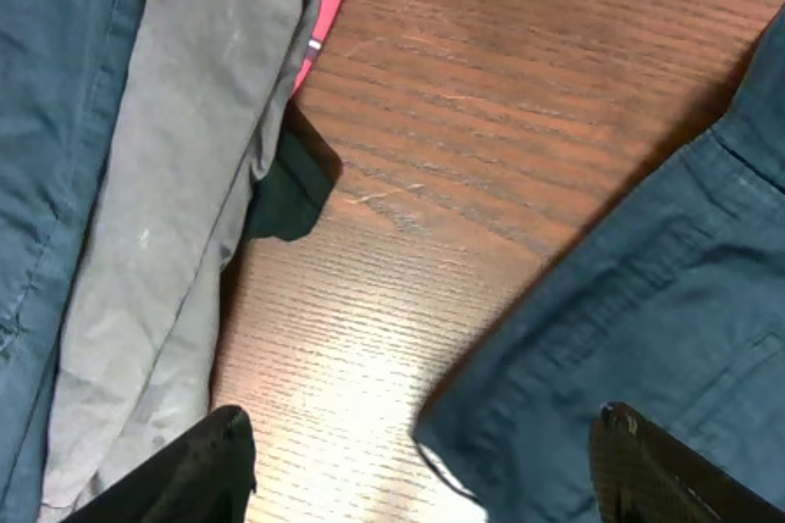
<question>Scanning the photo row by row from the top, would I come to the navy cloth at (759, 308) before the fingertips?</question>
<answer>Yes.</answer>
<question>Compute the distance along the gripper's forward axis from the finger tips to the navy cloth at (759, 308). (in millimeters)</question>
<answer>162 millimeters.</answer>
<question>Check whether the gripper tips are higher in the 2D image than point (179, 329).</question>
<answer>No.</answer>
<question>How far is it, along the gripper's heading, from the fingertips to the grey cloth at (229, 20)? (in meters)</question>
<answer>0.188 meters.</answer>
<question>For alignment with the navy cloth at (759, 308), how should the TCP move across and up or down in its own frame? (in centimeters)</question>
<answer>16.4 centimeters right and 8.3 centimeters down.</answer>
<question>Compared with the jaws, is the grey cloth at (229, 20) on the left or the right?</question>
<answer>Left.</answer>
